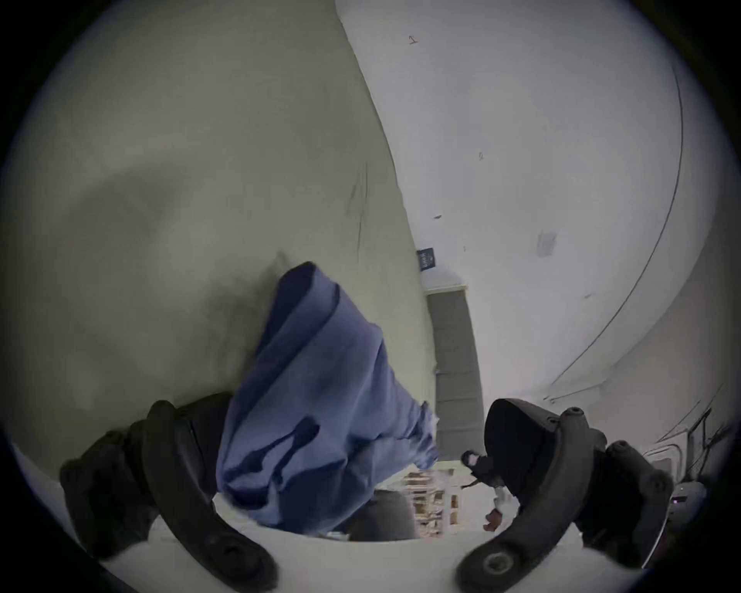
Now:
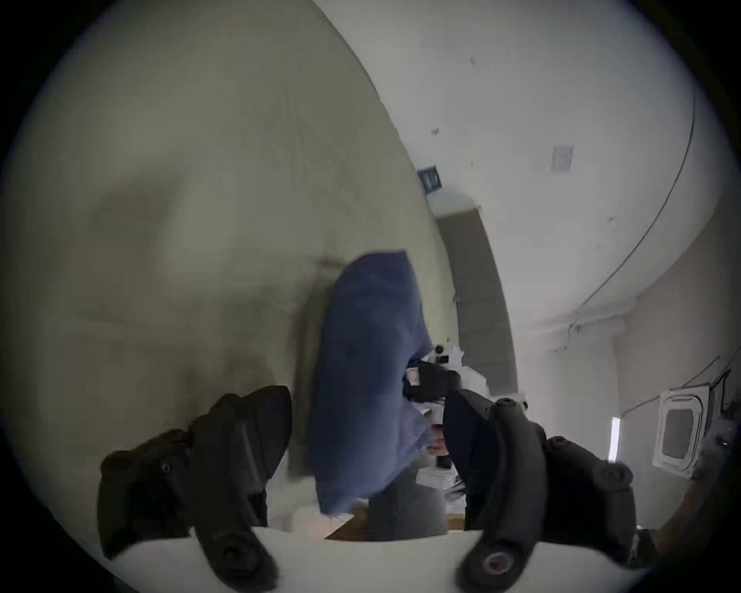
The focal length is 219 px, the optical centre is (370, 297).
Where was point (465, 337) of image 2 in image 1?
[441, 405]
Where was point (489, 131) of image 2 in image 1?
[484, 221]
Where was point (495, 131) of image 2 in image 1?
[489, 221]
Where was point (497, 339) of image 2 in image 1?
[470, 407]
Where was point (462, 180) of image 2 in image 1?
[454, 262]
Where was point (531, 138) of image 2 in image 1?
[520, 228]
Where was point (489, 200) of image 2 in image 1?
[475, 279]
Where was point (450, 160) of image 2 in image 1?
[447, 244]
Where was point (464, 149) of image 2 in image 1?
[460, 235]
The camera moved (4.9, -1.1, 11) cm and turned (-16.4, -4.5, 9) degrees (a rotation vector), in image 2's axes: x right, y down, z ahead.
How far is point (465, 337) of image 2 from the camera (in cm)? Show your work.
Same point in image 1: (441, 405)
Lens distortion: too large to triangulate
Estimated depth ≈ 98.6 cm
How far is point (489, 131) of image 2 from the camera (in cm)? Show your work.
Same point in image 1: (484, 221)
Lens distortion: too large to triangulate
Estimated depth ≈ 81.3 cm
